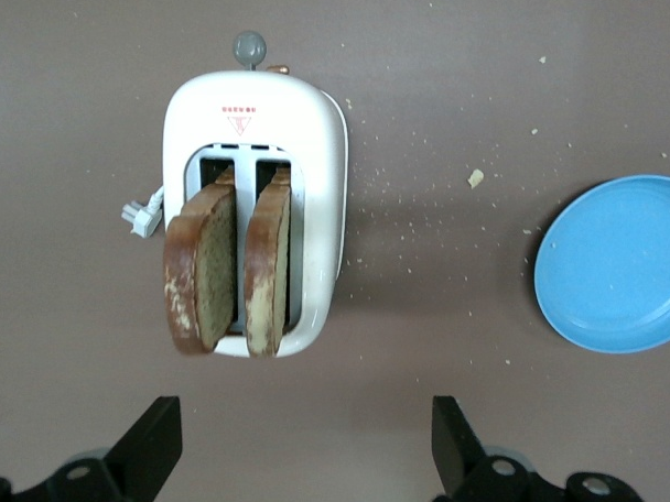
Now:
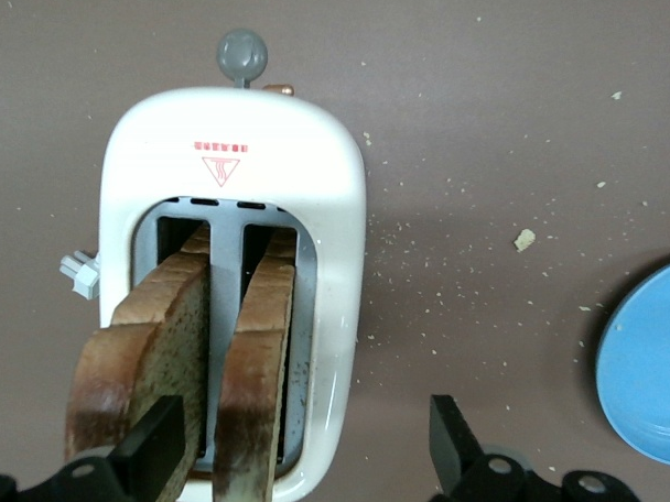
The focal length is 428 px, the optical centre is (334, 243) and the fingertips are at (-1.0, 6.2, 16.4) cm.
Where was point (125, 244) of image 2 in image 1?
[181, 177]
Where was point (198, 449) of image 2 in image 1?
[233, 317]
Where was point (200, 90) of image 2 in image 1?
[221, 73]
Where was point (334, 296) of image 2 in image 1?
[316, 205]
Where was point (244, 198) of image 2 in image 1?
[255, 143]
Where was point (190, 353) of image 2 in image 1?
[225, 246]
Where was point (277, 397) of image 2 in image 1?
[278, 249]
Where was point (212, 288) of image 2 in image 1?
[237, 204]
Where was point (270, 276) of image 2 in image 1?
[274, 191]
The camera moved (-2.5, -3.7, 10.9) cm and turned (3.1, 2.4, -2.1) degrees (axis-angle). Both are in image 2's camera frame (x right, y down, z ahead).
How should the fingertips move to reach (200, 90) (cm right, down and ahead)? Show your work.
Same point in image 1: (221, 73)
Lens distortion: small, but the parallax is too slight for a reliable depth
Estimated depth ~ 19.3 cm
Right of the camera = (x - centre x) * depth / focal length = (200 - 334) * 19.3 / 428 = -6.0 cm
Down from the camera = (y - centre y) * depth / focal length = (90 - 243) * 19.3 / 428 = -6.9 cm
Offset = (right, down, depth) - fingertips = (-6.0, -6.9, 19.3) - (-1.0, 6.2, 16.4) = (-5.0, -13.1, 2.9) cm
If I closed now, would that point be between the fingertips? no
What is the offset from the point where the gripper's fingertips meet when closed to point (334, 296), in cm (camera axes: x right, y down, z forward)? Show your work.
Same point in image 1: (316, 205)
Lens distortion: small
Corrected for the turn = (316, 205) rotated by (-3.1, -2.4, 2.1) degrees = (299, 227)
Disparity in y = 227 - 296 = -69 px
Pixels from centre = 227 - 243 = -16 px
Depth = (focal length * move down - pixels from centre * move ahead) / disparity = (428 * (-3.7) - (-16) * 10.9) / (-69) = (-1583.6 - (-174.4)) / (-69) = -1409.2 / (-69) = 20.4 cm
Right of the camera = (x - centre x) * depth / focal length = (334 - 334) * 20.4 / 428 = 0.0 cm
Down from the camera = (y - centre y) * depth / focal length = (296 - 243) * 20.4 / 428 = 2.5 cm
Offset = (right, down, depth) - fingertips = (0.0, 2.5, 20.4) - (-1.0, 6.2, 16.4) = (1.0, -3.7, 4.0) cm
If I closed now, would that point be between the fingertips? no
